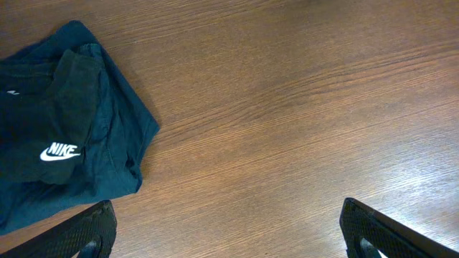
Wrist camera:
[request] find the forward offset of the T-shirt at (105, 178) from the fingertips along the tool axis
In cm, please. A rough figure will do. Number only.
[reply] 17
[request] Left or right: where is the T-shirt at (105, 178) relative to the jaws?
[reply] left
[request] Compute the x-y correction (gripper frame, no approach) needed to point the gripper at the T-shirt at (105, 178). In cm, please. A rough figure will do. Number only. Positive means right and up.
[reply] [-16, -11]
